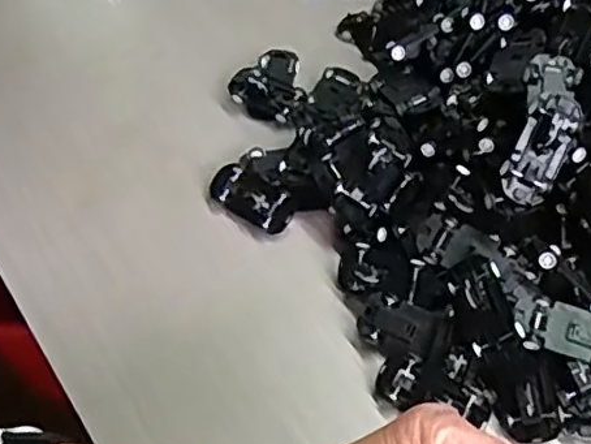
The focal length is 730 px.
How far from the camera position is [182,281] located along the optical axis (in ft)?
1.595

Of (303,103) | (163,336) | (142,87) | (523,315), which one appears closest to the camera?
(523,315)

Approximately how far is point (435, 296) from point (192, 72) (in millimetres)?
286

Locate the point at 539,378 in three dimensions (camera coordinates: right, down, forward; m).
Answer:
(0.132, 0.084, 0.385)

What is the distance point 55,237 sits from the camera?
0.521 metres

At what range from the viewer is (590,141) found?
41.3 centimetres

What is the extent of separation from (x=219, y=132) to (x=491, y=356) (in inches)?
10.38

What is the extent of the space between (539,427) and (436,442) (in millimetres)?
148

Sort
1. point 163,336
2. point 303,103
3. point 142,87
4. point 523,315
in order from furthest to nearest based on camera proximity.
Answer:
point 142,87
point 303,103
point 163,336
point 523,315

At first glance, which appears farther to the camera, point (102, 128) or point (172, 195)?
point (102, 128)

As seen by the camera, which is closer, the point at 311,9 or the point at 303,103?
the point at 303,103

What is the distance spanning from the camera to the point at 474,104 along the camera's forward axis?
1.441 feet

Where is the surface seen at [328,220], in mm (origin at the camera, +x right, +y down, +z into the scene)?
(23, -1, 497)

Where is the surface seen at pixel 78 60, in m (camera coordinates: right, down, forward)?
(-0.182, -0.136, 0.634)

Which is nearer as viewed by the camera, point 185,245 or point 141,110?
point 185,245

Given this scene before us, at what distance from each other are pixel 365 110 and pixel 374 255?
0.100 m

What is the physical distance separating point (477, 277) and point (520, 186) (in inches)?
2.28

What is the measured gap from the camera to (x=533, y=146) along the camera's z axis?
1.333 ft

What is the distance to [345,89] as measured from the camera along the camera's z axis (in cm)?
56.8

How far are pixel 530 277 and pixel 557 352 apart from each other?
0.179ft

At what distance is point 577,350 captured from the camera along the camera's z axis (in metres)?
0.384

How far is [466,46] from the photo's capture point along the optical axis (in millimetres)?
462

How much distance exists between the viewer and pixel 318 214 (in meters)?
0.499
